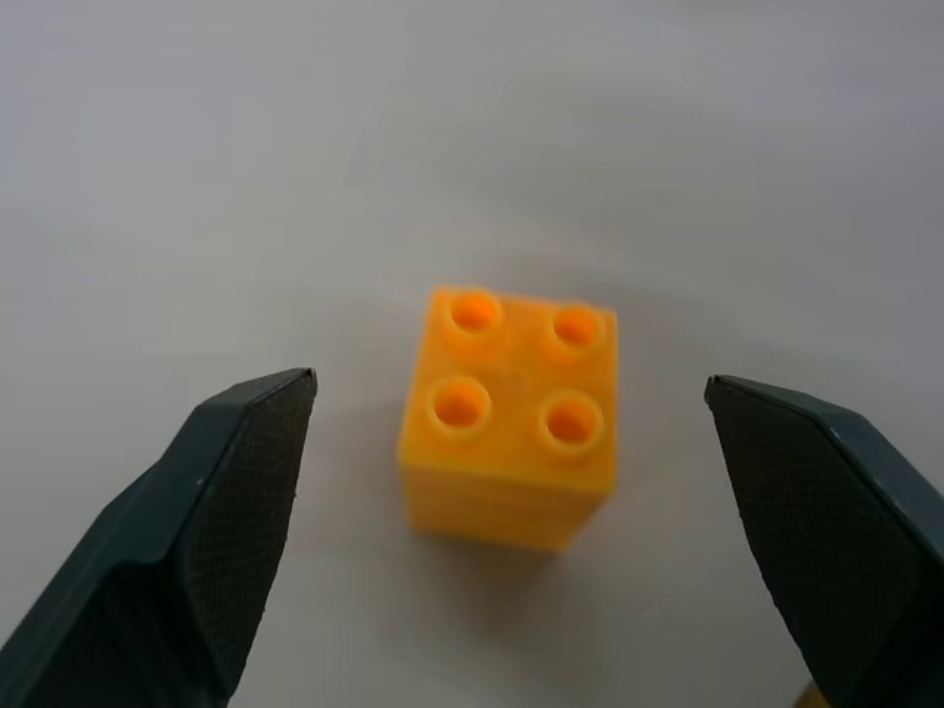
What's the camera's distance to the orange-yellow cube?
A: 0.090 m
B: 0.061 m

A

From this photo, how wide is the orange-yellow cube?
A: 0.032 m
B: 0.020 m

A

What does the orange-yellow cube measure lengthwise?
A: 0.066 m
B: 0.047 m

B

